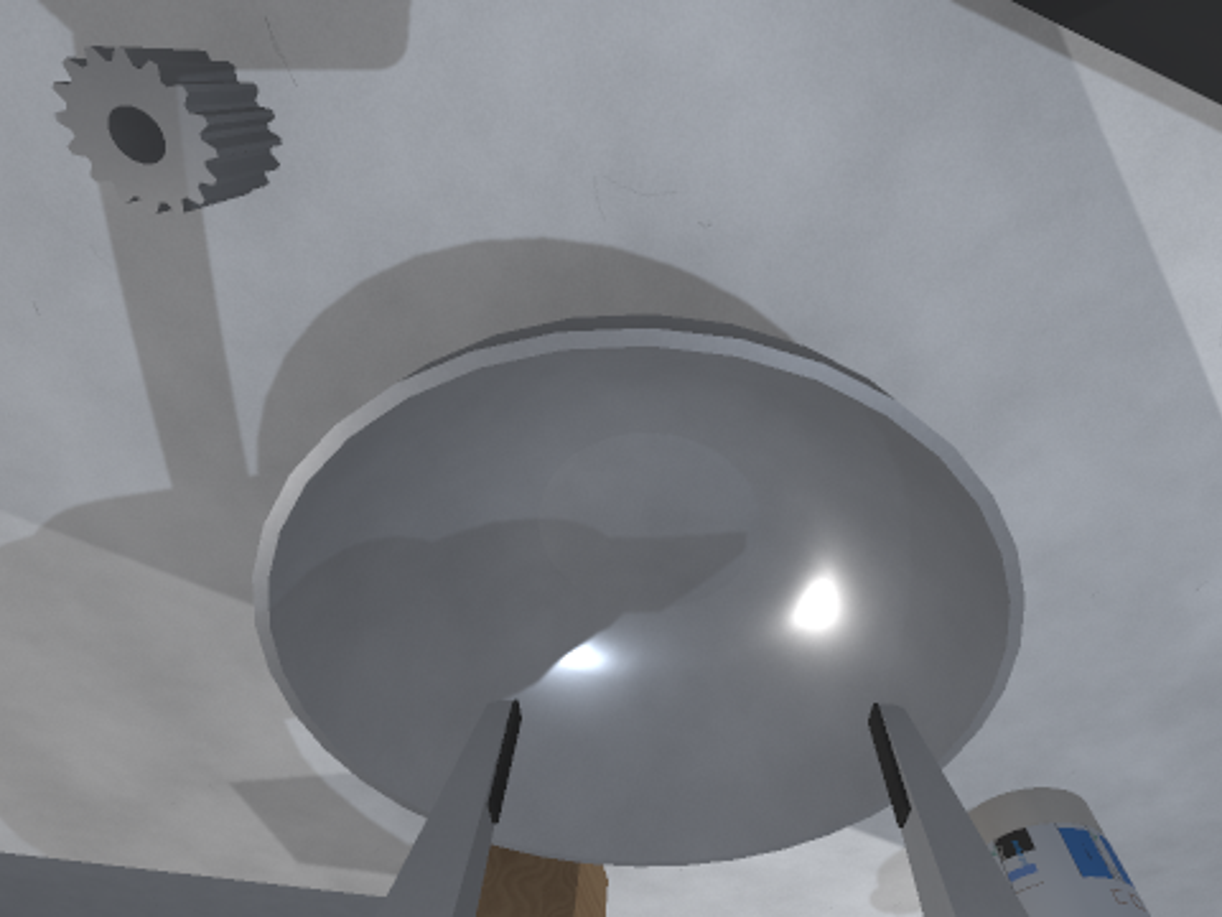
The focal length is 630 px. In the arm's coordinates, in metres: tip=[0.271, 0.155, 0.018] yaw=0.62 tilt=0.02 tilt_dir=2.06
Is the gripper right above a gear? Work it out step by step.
Gear: pixel (187, 115)
Spot straight below the gripper: (688, 521)
Offset right in the image ≈ -0.095 m
Offset up in the image ≈ 0.107 m
Image right, in the arm's axes = (cos(yaw), sin(yaw)) = (cos(0.62), sin(0.62)) = (0.814, 0.581)
Image up, in the arm's axes = (-sin(yaw), cos(yaw)) = (-0.581, 0.814)
Move = offset right × image right + offset up × image up = -0.095 × (0.814, 0.581) + 0.107 × (-0.581, 0.814) = (-0.139, 0.032) m
New position = tip + move = (0.271, 0.155) + (-0.139, 0.032) = (0.132, 0.187) m
Length of the move = √((-0.139)² + 0.032²) = 0.143 m
Lined up (within 0.02 m)? 0.143 ≥ 0.02, so no
